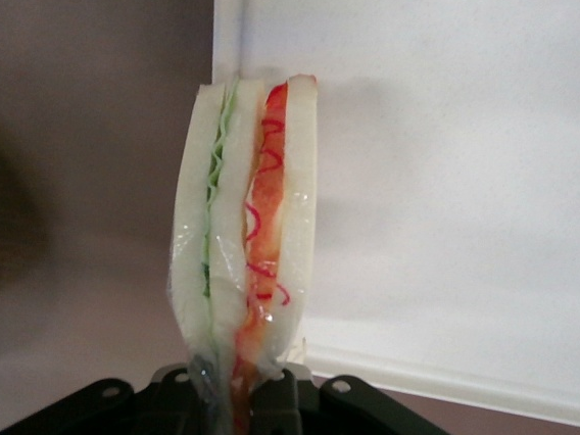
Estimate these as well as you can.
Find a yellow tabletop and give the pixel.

I don't see any yellow tabletop in this image.

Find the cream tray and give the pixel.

446,174

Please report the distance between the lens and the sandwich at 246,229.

Roughly 14.2 cm.

